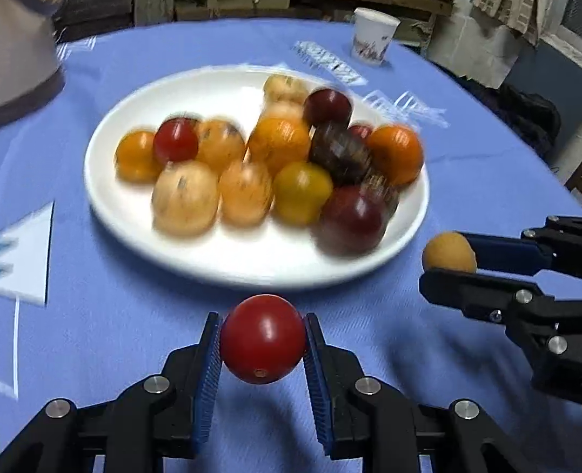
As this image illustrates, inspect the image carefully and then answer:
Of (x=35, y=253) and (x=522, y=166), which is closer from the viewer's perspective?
(x=35, y=253)

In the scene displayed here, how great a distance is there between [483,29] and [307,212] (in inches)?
67.82

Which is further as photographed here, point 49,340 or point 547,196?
point 547,196

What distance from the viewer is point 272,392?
157mm

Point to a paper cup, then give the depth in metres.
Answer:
[373,35], 0.440 metres

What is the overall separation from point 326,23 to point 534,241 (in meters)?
0.670

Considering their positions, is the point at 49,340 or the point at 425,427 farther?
the point at 49,340

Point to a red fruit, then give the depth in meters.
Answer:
(262, 338), 0.100 meters

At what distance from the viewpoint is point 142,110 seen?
0.839ft

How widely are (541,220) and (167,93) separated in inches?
16.20

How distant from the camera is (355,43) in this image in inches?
18.50

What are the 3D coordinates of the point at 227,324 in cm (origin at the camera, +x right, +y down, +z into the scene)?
(-2.1, 2.9, 10.7)

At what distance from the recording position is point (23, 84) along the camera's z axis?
10.33 inches

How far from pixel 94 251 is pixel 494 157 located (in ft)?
1.436

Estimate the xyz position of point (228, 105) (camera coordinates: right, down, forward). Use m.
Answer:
(-0.059, -0.129, 0.304)

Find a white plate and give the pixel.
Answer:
(132, 217)

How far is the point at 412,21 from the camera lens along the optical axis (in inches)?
51.49

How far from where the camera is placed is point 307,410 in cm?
15.4

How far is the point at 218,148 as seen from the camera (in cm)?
21.1

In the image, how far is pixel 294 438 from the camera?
14.3 cm
